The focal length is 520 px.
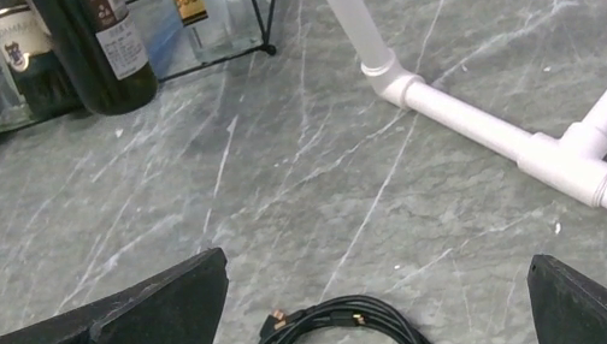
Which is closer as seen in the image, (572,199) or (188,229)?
(572,199)

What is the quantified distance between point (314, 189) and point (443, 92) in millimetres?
152

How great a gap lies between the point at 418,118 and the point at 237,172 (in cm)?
19.7

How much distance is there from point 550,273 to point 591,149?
27.8cm

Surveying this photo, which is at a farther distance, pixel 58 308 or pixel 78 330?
pixel 58 308

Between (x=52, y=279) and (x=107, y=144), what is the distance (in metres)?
0.174

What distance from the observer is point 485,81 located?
46.2cm

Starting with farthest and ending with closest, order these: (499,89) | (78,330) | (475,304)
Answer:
(499,89)
(475,304)
(78,330)

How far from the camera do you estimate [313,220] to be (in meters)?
0.481

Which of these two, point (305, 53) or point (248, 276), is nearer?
point (248, 276)

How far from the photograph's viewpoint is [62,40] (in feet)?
1.609

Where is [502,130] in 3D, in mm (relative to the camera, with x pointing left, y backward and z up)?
(-158, -397, 33)

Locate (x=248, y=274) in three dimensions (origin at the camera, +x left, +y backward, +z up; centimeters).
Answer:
(4.8, -48.7, -9.4)

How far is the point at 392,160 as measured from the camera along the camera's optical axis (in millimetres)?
470

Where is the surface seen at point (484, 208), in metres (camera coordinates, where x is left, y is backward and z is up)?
(-0.145, -0.401, -0.029)

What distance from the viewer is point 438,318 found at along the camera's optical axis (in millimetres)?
377

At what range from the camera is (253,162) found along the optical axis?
1.822 feet

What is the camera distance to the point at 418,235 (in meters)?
0.419

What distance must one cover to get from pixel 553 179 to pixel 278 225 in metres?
0.250

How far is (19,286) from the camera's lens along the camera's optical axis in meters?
0.642

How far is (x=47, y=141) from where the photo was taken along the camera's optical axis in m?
0.768

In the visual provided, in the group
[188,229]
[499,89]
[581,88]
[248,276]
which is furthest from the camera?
[188,229]

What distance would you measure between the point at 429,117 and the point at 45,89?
0.494 m
